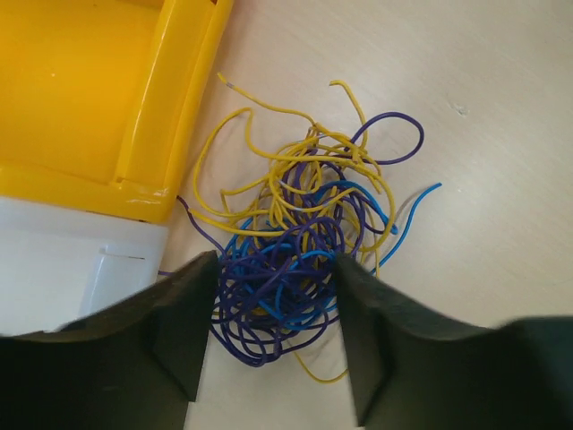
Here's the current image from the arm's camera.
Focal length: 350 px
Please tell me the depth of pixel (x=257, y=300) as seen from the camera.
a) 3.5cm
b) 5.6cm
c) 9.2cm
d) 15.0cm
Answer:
d) 15.0cm
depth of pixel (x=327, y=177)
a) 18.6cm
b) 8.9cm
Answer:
a) 18.6cm
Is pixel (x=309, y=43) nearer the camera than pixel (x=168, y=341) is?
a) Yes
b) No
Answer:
b) No
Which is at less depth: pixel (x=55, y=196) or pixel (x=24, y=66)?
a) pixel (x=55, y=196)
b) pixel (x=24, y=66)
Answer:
a) pixel (x=55, y=196)
